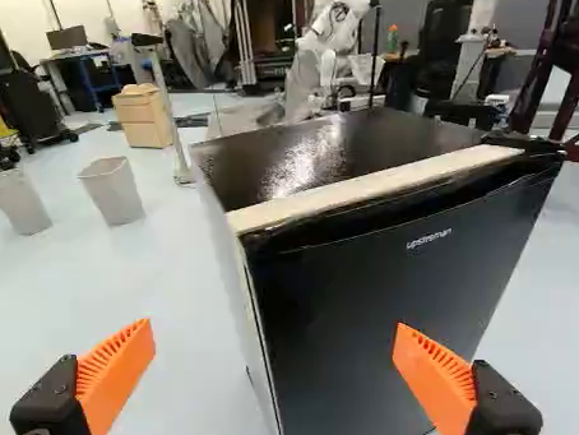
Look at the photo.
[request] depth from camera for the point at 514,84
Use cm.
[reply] 275.5 cm
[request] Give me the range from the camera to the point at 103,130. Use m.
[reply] 4.871 m
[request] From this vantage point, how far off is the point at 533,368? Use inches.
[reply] 38.5 in
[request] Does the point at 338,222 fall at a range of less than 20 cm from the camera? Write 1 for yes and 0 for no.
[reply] 0
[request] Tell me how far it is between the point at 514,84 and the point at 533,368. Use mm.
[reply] 2608 mm
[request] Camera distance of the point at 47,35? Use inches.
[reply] 216.3 in
